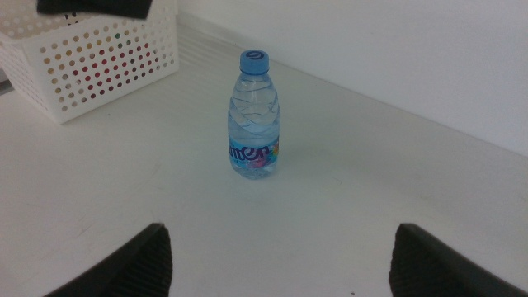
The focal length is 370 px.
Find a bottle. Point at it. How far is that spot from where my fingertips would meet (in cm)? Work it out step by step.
Where the fingertips would meet: pixel (285, 247), depth ≈ 11.9 cm
Bottle: pixel (253, 115), depth ≈ 43.0 cm
Forward = object depth - fingertip depth = 43.0 - 11.9 = 31.1 cm
Right of the fingertips ≈ -1.9 cm
Down from the fingertips ≈ -7.0 cm
Distance = √(forward² + right² + down²) = √(31.1² + (-1.9)² + (-7.0)²) = 31.9 cm
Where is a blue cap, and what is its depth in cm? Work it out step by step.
Position in the image: (253, 57)
Edge pixels: (240, 62), (268, 62)
Size in the image = 268 - 240 = 28 px
Physical size ≈ 3.0 cm
Distance from the camera = focal length · physical size / size in the image = 370 · 3.0 / 28 = 39.6 cm
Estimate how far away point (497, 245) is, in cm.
42.6
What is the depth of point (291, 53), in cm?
72.6
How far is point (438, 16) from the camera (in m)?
0.53
